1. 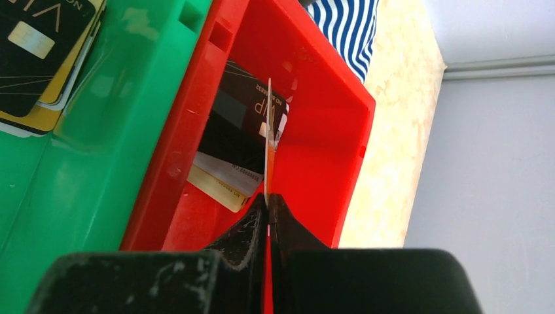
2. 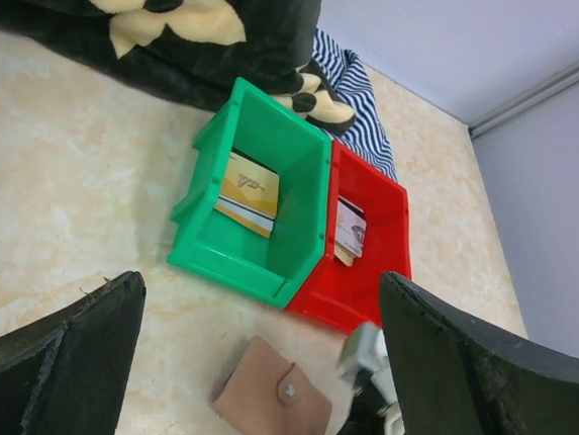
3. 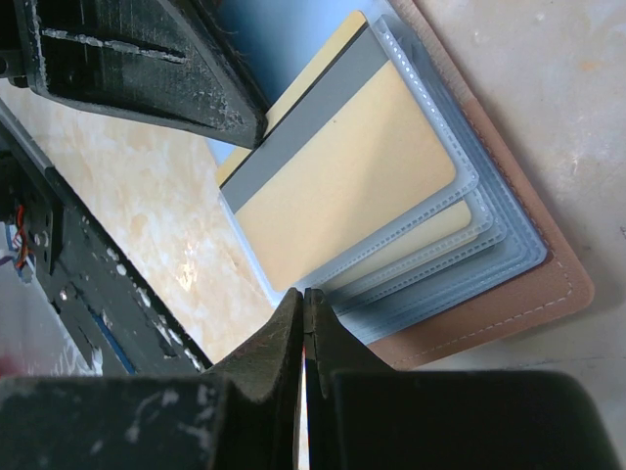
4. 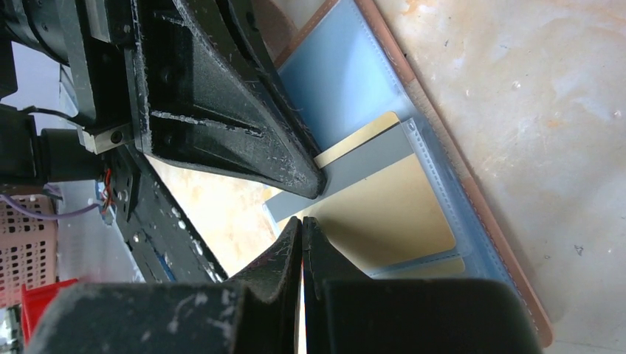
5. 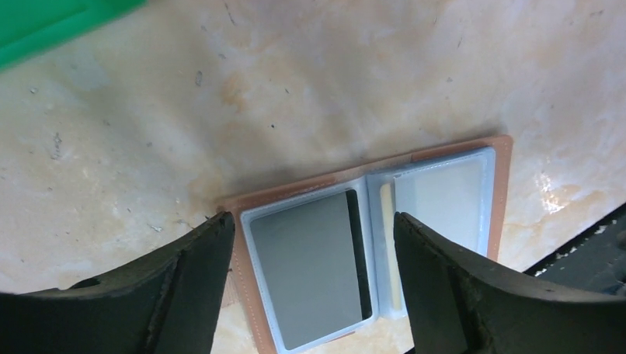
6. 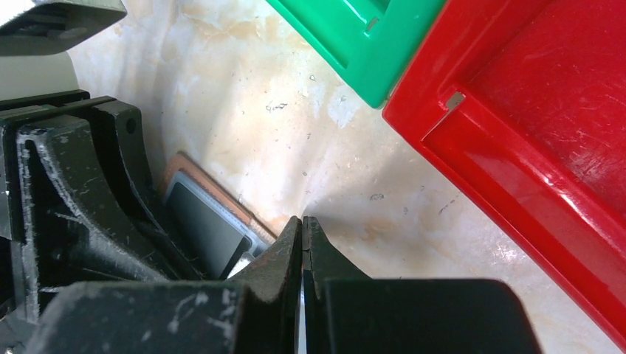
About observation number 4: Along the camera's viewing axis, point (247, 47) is one hundred thirty-four millimetres out.
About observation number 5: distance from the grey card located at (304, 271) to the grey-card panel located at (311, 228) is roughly twenty-four millimetres
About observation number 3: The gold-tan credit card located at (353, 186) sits one hundred twenty-six millimetres from the camera.
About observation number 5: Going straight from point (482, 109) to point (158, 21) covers one hundred fifty-nine millimetres.
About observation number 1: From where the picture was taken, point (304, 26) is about one hundred seventeen millimetres away.
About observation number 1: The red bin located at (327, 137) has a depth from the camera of one hundred seventy-nine millimetres.
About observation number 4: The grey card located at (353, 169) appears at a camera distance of one hundred thirty-four millimetres.
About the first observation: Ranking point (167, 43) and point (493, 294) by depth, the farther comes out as point (493, 294).
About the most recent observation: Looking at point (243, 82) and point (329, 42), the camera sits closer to point (329, 42).
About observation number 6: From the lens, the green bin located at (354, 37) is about ninety-one millimetres away.
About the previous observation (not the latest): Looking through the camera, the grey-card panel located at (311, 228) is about one hundred sixty-six millimetres away.
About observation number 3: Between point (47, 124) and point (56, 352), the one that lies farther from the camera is point (56, 352).
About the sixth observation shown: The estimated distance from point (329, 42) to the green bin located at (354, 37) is eleven millimetres.
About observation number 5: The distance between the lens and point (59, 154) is one hundred thirty-four millimetres.
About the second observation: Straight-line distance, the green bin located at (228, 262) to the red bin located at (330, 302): one hundred fourteen millimetres.
